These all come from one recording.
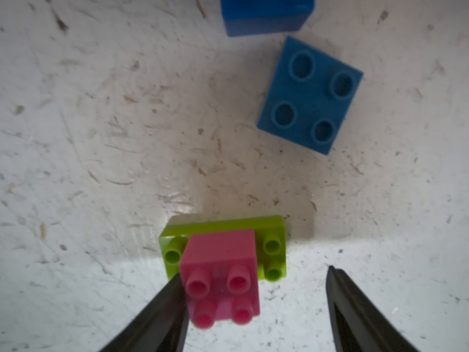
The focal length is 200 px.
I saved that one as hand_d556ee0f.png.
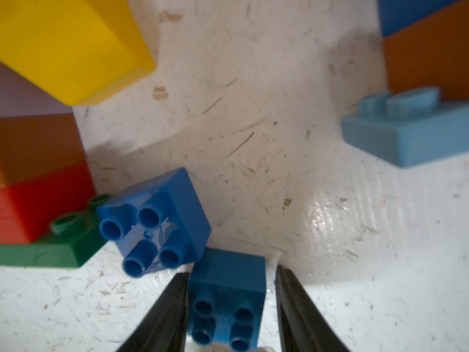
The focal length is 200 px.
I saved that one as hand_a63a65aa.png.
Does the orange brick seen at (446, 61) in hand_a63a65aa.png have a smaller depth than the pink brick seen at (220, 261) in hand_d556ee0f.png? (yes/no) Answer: yes
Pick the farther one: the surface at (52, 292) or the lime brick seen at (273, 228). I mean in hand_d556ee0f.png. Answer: the surface at (52, 292)
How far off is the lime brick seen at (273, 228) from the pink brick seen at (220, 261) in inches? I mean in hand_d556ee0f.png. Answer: 1.2 inches
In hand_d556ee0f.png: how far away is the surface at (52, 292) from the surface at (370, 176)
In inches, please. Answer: 7.5 inches
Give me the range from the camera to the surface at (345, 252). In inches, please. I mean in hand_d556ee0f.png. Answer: 4.6 inches
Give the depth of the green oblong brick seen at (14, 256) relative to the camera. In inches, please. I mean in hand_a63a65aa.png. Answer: 2.6 inches
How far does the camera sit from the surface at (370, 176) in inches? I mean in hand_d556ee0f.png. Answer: 4.0 inches
